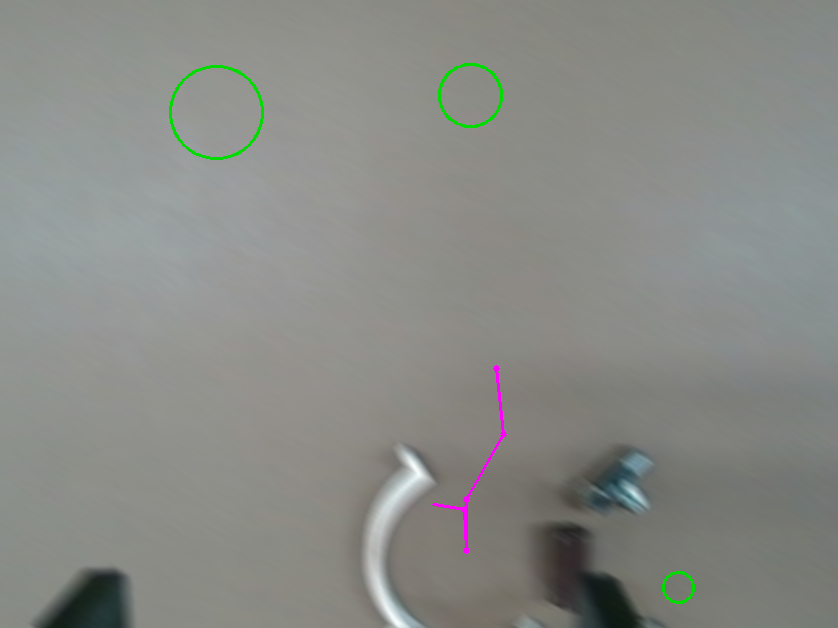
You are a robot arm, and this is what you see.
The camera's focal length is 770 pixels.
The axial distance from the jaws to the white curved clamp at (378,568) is 418 mm.
